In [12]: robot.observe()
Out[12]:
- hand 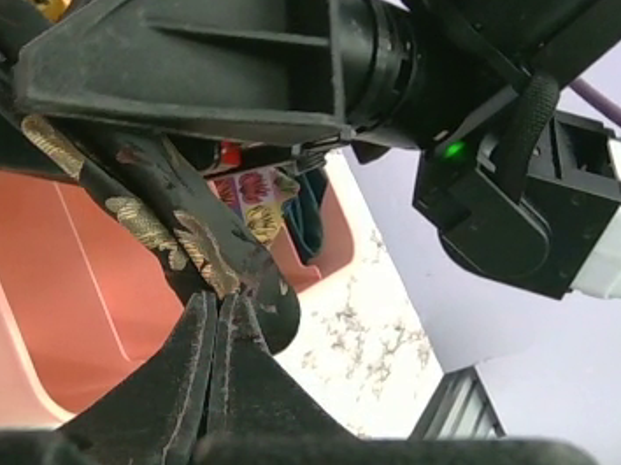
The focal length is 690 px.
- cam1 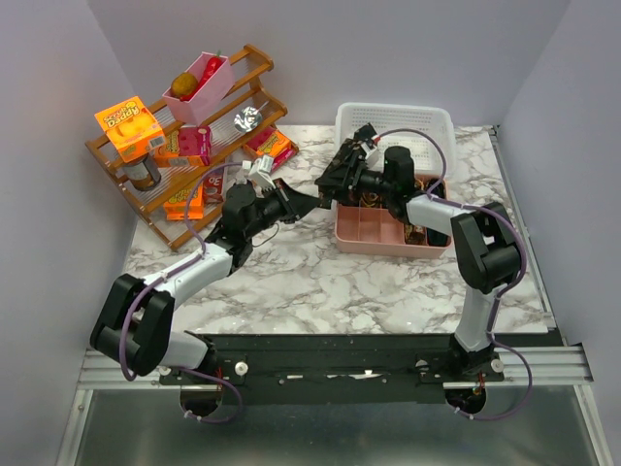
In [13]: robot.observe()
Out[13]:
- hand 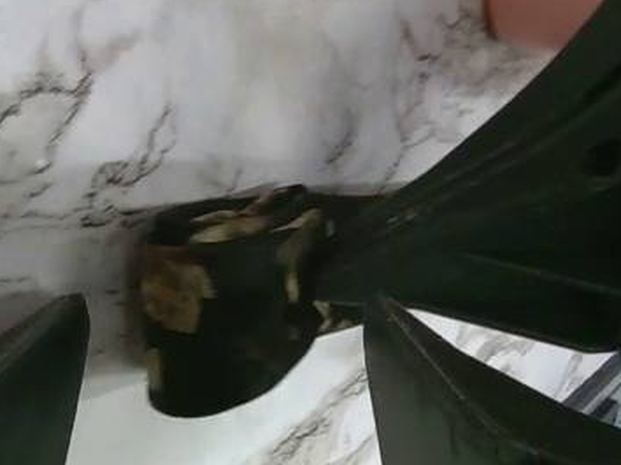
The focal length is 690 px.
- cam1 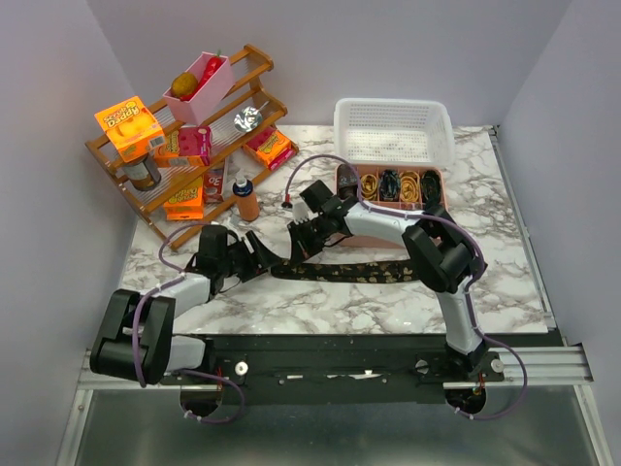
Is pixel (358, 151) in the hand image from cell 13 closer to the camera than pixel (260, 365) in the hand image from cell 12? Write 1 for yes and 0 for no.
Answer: 0
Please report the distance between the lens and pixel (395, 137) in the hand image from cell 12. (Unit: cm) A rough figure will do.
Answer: about 28cm
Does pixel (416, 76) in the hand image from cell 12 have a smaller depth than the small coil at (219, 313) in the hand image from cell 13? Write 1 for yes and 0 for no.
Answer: 0
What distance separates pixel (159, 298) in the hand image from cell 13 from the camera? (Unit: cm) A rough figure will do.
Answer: about 15cm
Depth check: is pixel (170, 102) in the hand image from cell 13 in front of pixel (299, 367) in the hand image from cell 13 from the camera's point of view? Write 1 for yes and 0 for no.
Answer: 1
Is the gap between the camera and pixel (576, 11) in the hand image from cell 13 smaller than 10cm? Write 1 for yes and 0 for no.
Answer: 0
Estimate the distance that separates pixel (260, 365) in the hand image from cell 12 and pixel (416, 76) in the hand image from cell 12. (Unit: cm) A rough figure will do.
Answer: about 18cm
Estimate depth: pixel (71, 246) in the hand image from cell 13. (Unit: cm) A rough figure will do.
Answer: about 15cm
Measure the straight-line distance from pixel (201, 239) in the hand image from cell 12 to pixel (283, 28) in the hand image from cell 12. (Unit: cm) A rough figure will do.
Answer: about 7cm
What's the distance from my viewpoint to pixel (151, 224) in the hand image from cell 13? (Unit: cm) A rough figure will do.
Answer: about 17cm
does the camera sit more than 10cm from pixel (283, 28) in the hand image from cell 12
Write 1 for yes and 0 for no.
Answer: 1
